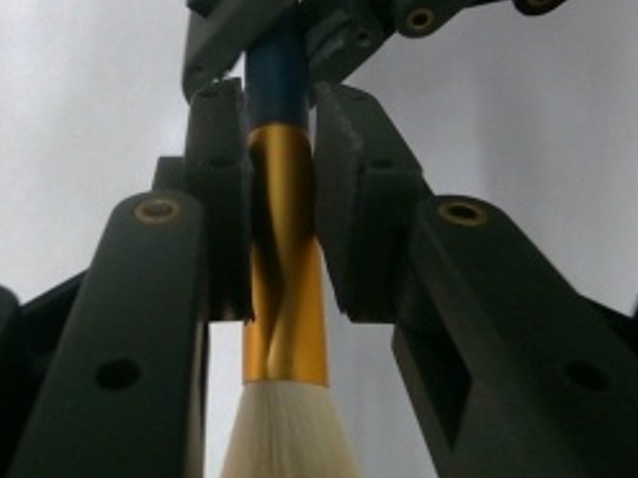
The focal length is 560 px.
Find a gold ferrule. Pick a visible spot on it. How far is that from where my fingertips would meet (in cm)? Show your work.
Where the fingertips would meet: pixel (271, 158), depth ≈ 10.8 cm
Gold ferrule: pixel (286, 330), depth ≈ 9.1 cm
Forward = object depth − fingertip depth = 9.1 − 10.8 = -1.7 cm
Right of the fingertips ≈ 0.2 cm
Down from the fingertips ≈ 2.9 cm
Total distance = √(forward² + right² + down²) = √((-1.7)² + 0.2² + 2.9²) = 3.4 cm
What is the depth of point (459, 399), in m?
0.073
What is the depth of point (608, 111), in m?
0.185
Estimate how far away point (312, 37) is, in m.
0.121
